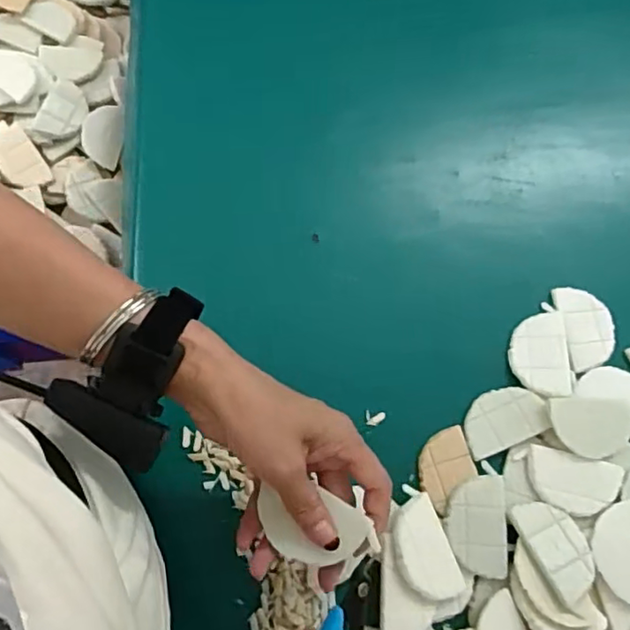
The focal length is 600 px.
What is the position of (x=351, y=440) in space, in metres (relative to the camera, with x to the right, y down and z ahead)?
(0.021, 0.073, 0.343)

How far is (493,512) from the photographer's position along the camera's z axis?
0.426 metres

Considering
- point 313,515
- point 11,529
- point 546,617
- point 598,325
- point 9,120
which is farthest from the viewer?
point 9,120

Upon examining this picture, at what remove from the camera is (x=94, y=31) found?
68.1 centimetres

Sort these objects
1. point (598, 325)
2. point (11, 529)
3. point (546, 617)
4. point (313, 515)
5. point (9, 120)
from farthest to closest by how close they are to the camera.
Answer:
point (9, 120), point (598, 325), point (546, 617), point (313, 515), point (11, 529)

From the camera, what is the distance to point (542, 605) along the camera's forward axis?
393 millimetres

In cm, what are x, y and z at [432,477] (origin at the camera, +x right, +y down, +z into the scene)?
(8.7, 12.0, 43.8)

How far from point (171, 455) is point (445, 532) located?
20.5cm

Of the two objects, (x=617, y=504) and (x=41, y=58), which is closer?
(x=617, y=504)

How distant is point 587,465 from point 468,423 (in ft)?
0.291

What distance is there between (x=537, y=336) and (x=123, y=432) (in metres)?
0.317

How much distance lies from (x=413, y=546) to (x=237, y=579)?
126mm

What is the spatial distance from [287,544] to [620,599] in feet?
0.788

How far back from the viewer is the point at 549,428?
44.4 centimetres

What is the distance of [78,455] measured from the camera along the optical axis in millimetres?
367

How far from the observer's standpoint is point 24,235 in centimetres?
30.8

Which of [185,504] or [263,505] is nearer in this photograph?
[263,505]

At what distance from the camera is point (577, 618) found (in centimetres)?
39.2

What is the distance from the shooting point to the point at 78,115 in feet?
2.054

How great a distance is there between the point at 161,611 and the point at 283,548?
8.4 cm

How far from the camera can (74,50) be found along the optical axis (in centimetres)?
65.3

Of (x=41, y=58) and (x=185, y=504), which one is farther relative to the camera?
(x=41, y=58)

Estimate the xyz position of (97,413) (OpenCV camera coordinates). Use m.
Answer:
(-0.123, 0.056, 0.337)
